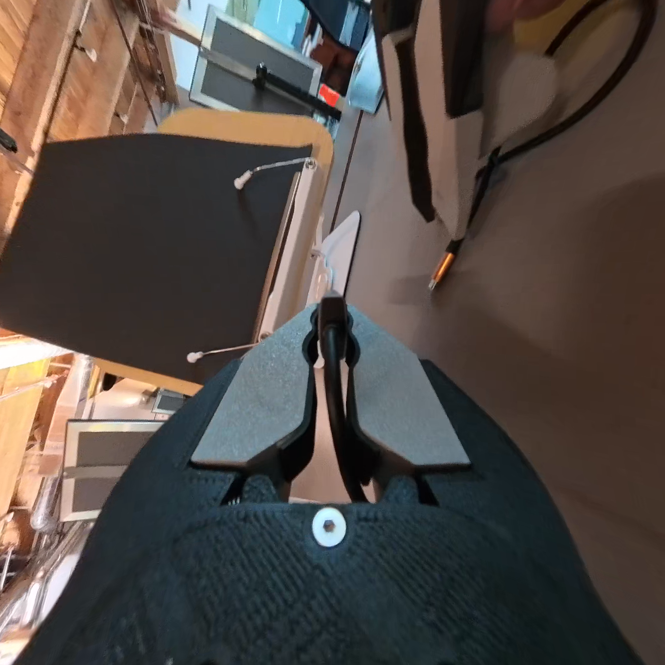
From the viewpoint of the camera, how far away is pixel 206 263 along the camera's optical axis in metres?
0.32

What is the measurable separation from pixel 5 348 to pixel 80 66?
12.863ft

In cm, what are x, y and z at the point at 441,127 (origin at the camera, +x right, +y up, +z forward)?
(4.8, 9.0, 12.3)

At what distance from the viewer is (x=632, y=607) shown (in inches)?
3.35

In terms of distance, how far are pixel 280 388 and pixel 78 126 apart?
6195 millimetres

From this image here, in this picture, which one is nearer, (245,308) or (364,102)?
(245,308)

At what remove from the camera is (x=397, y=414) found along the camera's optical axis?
76 millimetres

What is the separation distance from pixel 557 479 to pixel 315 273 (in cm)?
43.6

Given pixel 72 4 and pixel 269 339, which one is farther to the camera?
pixel 72 4

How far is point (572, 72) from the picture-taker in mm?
148

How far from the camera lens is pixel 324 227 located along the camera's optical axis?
0.56 meters

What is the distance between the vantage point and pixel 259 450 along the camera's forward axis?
6.7 cm

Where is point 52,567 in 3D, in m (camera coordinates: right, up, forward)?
(-4.521, -3.795, 4.499)

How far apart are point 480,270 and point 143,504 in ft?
0.61

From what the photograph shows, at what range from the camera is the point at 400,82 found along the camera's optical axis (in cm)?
14.8

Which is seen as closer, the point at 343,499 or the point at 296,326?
the point at 296,326

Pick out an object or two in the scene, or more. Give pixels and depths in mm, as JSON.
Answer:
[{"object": "black board", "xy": [144, 233], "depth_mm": 338}]

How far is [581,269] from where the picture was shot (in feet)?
0.40
